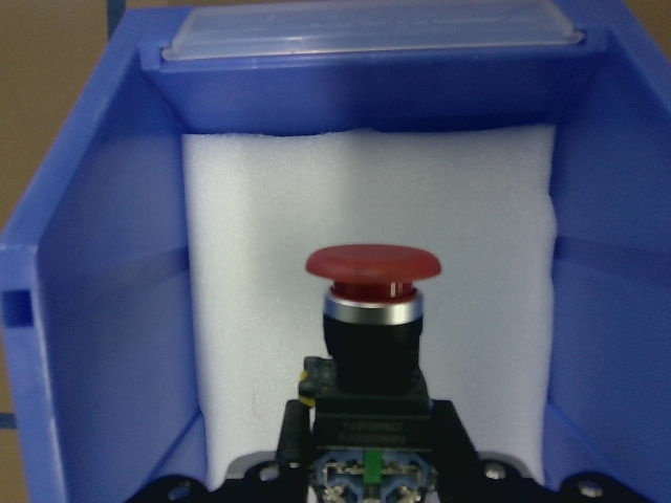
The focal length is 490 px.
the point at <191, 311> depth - 23.3 cm
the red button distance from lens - 13.2 cm
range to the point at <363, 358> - 13.0 cm
